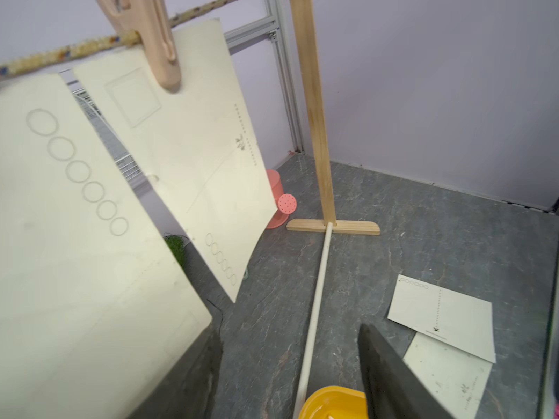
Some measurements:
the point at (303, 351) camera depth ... 40.2 centimetres.
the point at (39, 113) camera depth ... 8.6 centimetres.
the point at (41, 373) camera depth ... 8.6 centimetres.
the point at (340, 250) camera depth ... 53.1 centimetres.
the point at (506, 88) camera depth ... 44.3 centimetres.
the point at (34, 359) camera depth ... 8.5 centimetres.
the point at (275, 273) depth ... 52.7 centimetres.
